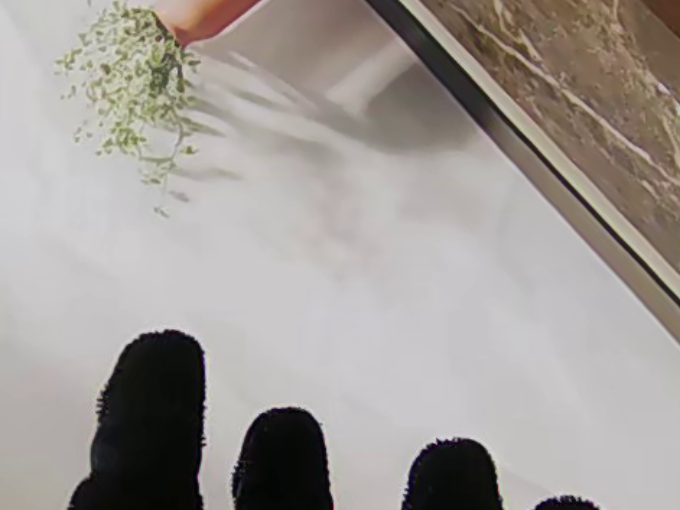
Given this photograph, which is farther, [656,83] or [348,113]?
[348,113]

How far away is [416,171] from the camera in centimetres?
65.6

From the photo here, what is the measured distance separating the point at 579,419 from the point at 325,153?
0.942 ft

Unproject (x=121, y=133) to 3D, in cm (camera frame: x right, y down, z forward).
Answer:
(-20.0, -11.1, 71.4)

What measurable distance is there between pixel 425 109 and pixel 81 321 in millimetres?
337

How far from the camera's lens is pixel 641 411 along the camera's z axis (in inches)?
22.07

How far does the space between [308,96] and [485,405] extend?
0.300 meters

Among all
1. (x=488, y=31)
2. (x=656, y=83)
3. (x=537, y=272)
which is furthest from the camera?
(x=537, y=272)

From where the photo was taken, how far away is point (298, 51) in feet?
2.338

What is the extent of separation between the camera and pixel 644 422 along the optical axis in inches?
21.94

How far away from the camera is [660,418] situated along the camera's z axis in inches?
21.89

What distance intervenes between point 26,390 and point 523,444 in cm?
40.3

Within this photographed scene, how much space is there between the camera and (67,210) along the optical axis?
0.695 m

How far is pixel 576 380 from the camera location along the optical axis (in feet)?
1.889

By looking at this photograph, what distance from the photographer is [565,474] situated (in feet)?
1.820

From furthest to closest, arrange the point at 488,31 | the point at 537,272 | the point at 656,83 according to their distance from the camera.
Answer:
the point at 537,272 → the point at 488,31 → the point at 656,83

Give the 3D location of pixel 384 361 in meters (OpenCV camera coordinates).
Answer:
(0.032, 0.082, 0.608)

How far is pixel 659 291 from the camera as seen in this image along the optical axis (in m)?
0.526

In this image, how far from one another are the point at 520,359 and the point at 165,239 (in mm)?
304

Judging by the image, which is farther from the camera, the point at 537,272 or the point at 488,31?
the point at 537,272

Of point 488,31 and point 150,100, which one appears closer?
point 488,31

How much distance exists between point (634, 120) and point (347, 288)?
0.900 feet

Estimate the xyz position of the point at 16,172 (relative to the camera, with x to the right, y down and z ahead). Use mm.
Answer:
(-304, -78, 717)
